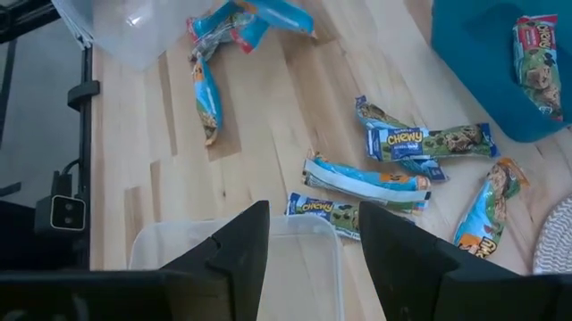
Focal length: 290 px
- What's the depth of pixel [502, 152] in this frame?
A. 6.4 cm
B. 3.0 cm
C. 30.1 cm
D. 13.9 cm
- C.
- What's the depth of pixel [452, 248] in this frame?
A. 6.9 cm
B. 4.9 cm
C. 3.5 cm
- A.
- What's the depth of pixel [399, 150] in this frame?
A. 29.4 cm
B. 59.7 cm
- A.
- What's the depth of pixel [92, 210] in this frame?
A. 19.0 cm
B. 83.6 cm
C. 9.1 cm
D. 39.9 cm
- D.
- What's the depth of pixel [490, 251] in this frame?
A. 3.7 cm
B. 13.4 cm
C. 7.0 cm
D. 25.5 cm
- D.
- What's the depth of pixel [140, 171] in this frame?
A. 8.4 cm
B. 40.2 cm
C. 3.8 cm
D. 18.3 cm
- B.
